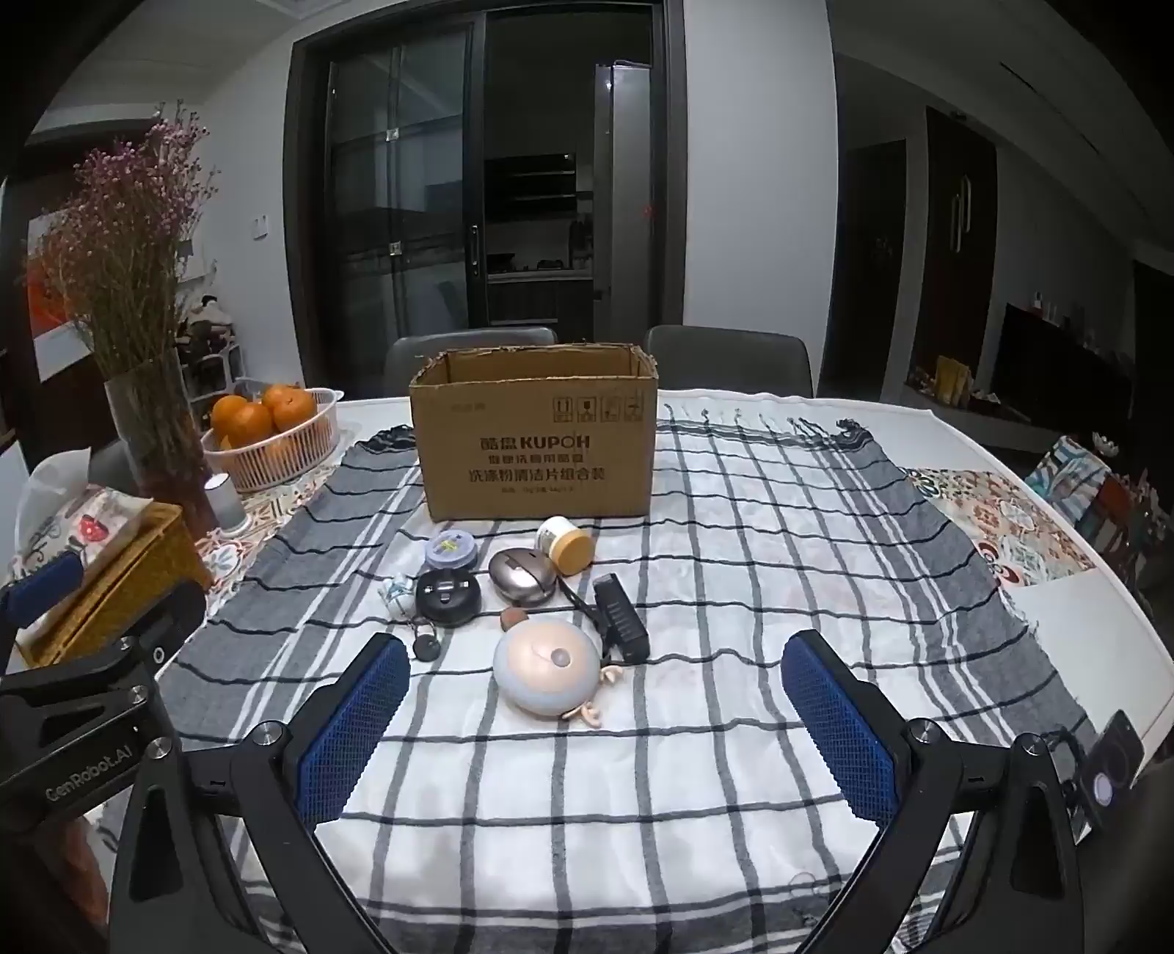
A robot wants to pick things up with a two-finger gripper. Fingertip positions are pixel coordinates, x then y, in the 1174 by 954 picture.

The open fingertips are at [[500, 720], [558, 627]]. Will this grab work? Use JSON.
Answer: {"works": true}

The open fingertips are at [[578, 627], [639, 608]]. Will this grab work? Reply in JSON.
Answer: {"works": true}

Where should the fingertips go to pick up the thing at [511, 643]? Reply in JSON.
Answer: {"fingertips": [[566, 616], [646, 601]]}

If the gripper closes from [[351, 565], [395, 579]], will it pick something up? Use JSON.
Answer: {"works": true}

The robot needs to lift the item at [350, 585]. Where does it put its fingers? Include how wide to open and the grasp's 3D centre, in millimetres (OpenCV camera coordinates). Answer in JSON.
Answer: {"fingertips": [[353, 564], [393, 579]], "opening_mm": 56, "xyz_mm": [-211, 63, 392]}

